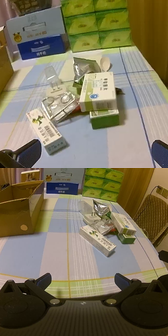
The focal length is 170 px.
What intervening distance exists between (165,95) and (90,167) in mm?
255

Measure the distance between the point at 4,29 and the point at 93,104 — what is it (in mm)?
648

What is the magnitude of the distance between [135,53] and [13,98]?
0.473 metres

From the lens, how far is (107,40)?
0.688 m

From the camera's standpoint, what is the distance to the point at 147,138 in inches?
11.02

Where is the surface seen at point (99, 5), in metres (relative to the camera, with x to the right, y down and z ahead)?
(0.057, -0.316, 0.619)

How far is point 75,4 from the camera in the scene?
2.059 ft

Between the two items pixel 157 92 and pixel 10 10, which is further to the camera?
pixel 10 10

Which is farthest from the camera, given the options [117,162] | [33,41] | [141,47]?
[141,47]

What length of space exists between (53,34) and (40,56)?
0.126 metres

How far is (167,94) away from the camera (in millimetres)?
378

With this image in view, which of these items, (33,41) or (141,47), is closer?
(33,41)

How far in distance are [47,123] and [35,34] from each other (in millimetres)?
515

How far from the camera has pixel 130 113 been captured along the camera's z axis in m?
0.349

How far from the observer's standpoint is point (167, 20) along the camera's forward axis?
2.691 feet

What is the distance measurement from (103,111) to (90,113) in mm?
25

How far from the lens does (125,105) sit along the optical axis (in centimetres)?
37.4

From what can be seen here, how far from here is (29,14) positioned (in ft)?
2.197

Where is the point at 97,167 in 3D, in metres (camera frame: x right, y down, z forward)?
(0.021, 0.137, 0.251)

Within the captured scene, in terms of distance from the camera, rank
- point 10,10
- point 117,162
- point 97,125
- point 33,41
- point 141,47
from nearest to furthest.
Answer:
1. point 117,162
2. point 97,125
3. point 33,41
4. point 141,47
5. point 10,10

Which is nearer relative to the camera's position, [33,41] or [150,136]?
[150,136]

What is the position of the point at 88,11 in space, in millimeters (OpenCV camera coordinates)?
(13, -297, 636)

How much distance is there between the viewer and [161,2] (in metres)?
0.770
